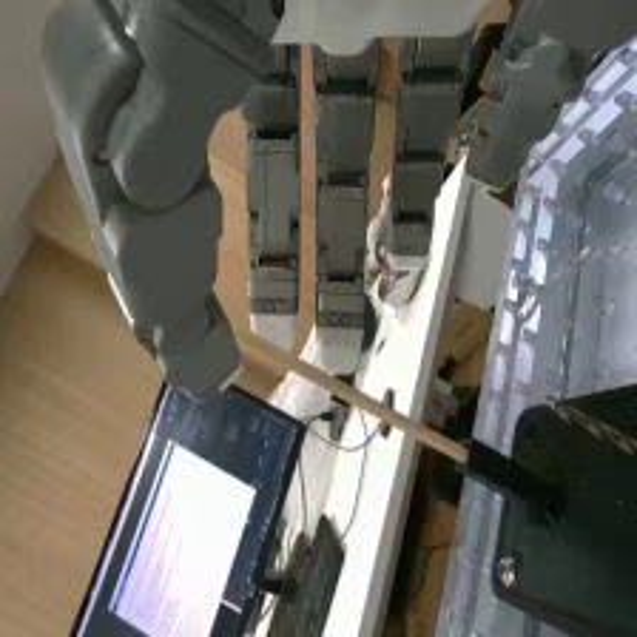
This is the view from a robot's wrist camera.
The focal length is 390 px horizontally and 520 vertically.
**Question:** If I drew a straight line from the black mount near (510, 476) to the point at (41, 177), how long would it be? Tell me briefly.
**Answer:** That's roughly 2.93 meters.

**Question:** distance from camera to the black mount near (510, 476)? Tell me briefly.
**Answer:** That's 0.16 meters.

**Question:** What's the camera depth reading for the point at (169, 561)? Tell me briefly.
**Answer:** The camera is 0.81 meters from the point at (169, 561).

